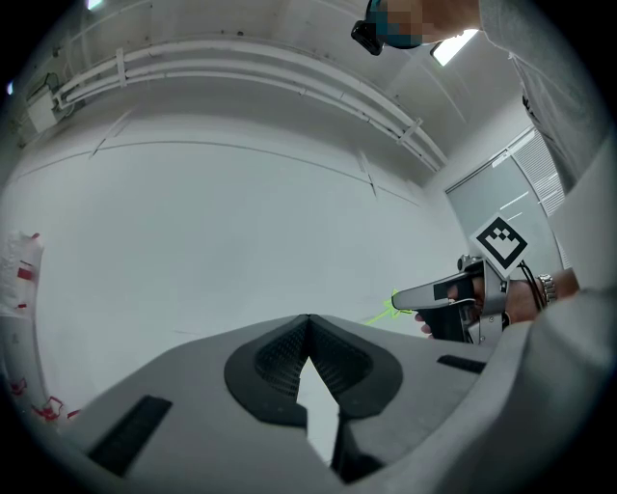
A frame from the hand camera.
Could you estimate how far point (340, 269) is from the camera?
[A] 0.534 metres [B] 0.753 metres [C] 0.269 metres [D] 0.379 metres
B
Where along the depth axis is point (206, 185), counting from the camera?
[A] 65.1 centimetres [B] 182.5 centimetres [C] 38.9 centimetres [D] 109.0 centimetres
A
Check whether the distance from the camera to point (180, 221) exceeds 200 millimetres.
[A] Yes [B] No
A
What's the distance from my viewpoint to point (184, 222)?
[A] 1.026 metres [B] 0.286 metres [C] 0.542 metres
C
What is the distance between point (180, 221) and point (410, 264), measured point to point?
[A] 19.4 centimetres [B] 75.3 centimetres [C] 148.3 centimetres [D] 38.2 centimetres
C
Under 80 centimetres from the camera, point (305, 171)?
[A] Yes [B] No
B
